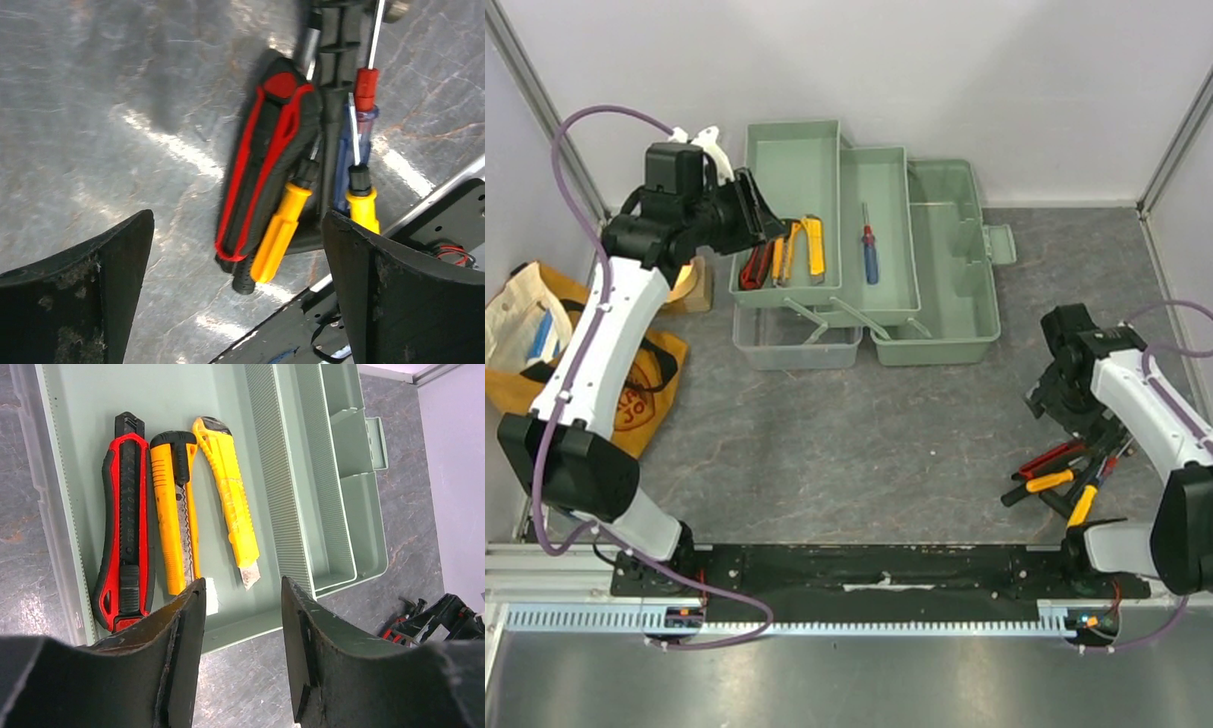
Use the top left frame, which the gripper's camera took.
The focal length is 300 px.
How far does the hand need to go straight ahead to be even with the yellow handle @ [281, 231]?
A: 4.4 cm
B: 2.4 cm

B

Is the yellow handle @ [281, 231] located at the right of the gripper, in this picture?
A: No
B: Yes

B

